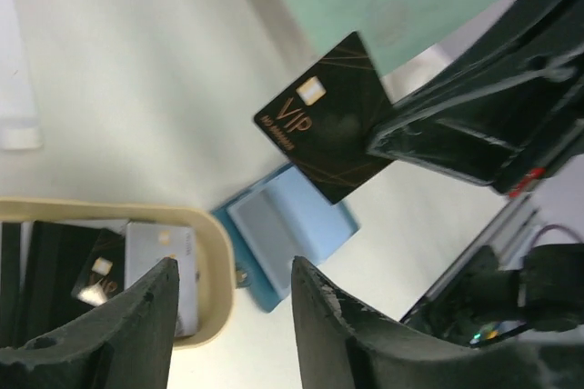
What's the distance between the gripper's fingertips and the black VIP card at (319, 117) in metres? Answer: Estimated at 0.079 metres.
